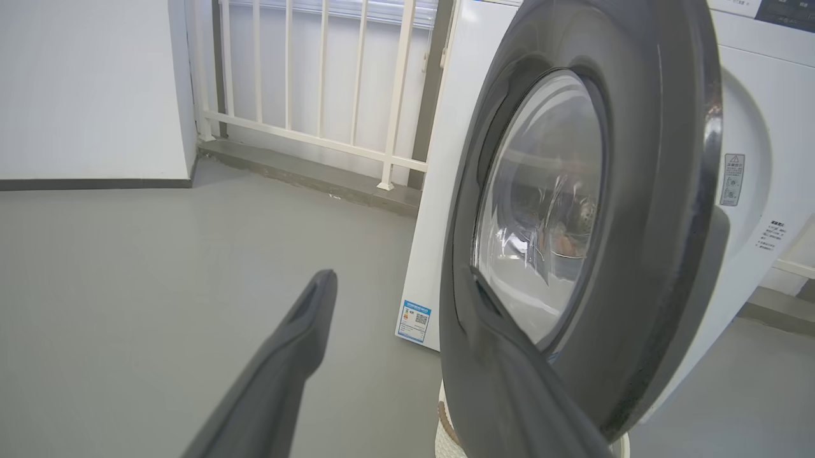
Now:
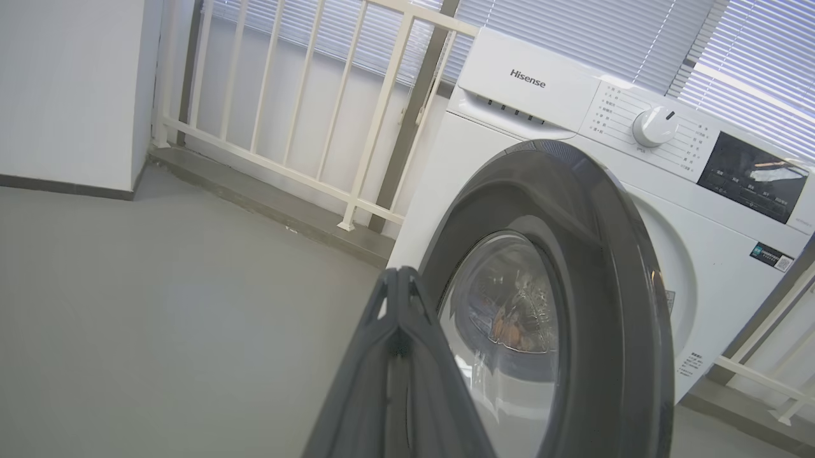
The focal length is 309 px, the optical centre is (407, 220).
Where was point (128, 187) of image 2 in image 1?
[186, 175]
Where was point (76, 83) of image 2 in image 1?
[123, 85]
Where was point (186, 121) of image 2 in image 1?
[224, 111]
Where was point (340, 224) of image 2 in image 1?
[379, 185]
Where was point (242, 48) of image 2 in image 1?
[262, 29]
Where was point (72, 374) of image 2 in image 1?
[160, 323]
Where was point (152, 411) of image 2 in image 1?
[232, 347]
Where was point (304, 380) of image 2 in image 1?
[365, 316]
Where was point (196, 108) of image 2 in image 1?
[231, 97]
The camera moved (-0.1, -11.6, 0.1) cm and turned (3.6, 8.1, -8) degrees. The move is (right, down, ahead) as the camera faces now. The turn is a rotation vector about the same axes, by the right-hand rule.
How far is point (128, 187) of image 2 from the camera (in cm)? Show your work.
Match in image 1: (186, 175)
Lens distortion: too large to triangulate
Depth ≈ 109.1 cm
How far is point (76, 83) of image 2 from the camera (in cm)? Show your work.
Match in image 1: (123, 85)
Lens distortion: too large to triangulate
Depth ≈ 91.6 cm
